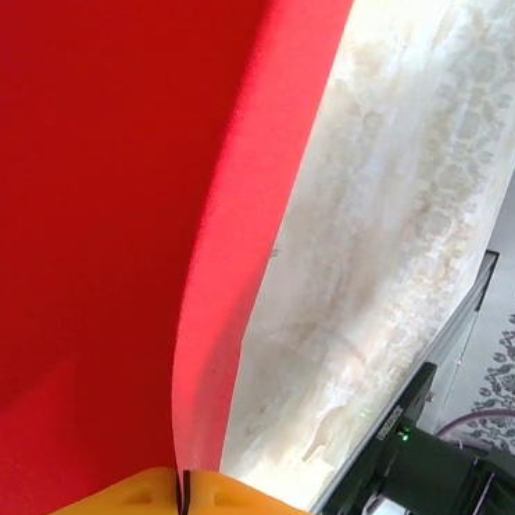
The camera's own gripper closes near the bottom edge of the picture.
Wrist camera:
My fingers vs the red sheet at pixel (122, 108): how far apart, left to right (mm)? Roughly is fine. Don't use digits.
Left ten millimetres
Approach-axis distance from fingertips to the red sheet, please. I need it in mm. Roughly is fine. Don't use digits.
Twenty-four millimetres
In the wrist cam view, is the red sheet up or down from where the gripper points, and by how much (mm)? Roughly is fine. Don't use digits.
Up sixty-one millimetres
